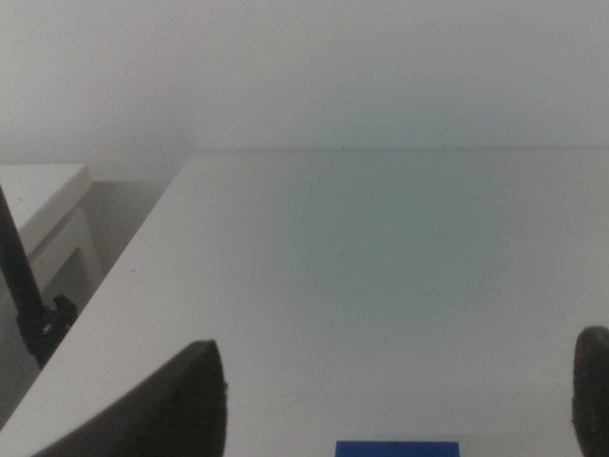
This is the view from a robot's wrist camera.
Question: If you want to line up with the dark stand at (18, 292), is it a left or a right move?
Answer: Left.

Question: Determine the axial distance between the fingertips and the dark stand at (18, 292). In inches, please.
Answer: Something like 12.1 inches.

